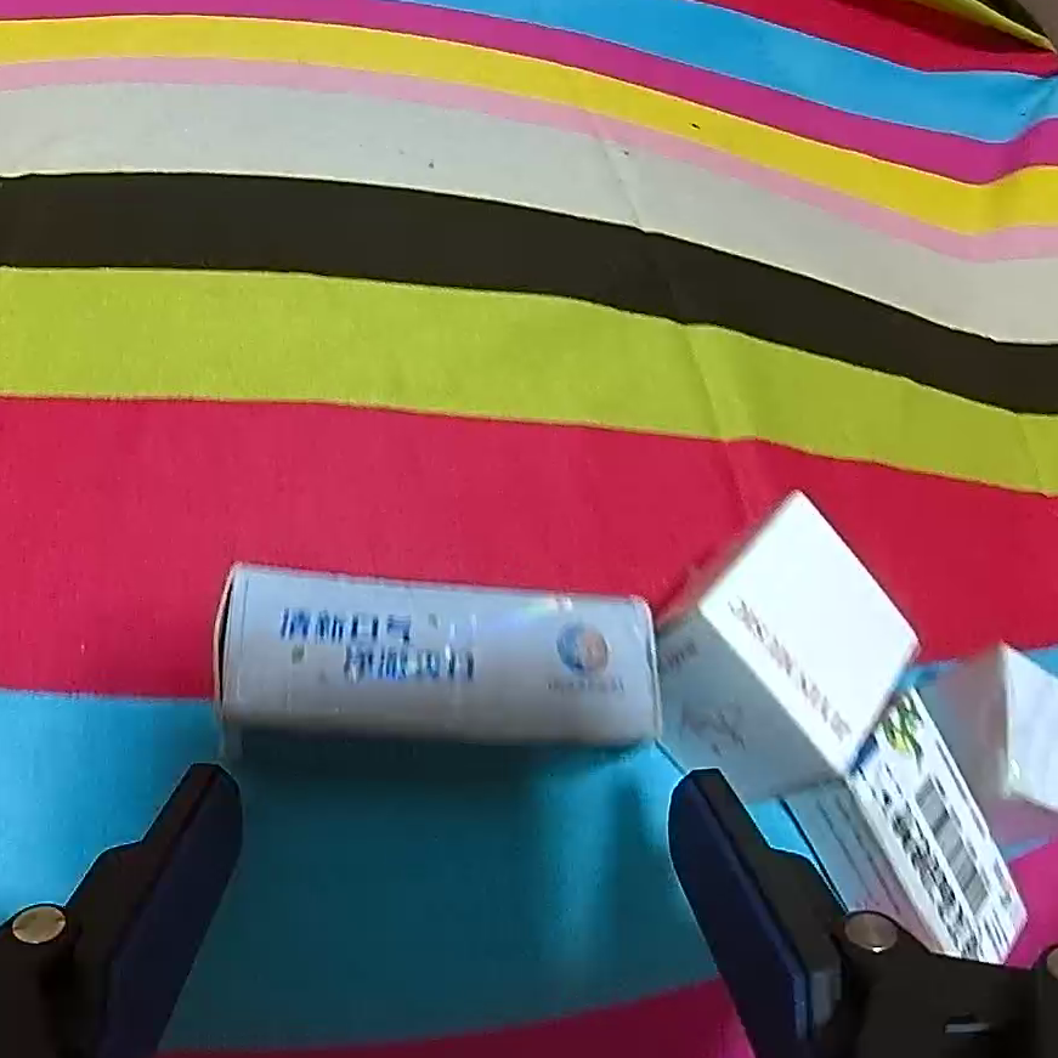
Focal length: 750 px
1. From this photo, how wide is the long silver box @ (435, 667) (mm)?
Around 24 mm, I'd say.
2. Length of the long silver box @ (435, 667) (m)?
Estimated 0.070 m.
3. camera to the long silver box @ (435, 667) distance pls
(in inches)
The long silver box @ (435, 667) sits about 4.3 in away.
